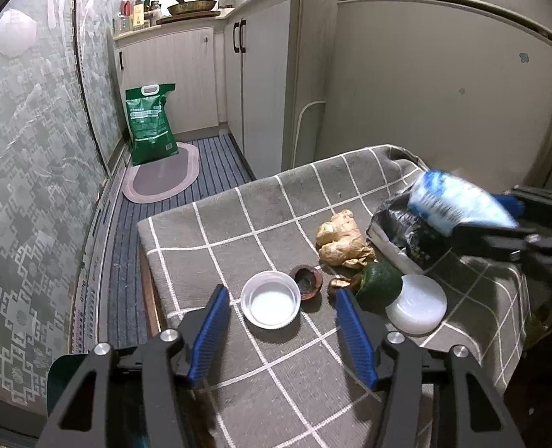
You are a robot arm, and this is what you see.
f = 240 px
**Question:** For this image, is the surface at (138, 204) less than 500 millimetres away from the camera? (Y/N)
**Answer:** N

**Question:** Can you tell me which is farther away, the surface at (222, 46) or the surface at (477, 306)?
**Answer:** the surface at (222, 46)

**Question:** farther from camera: the surface at (94, 149) or the surface at (88, 308)?
**Answer:** the surface at (94, 149)

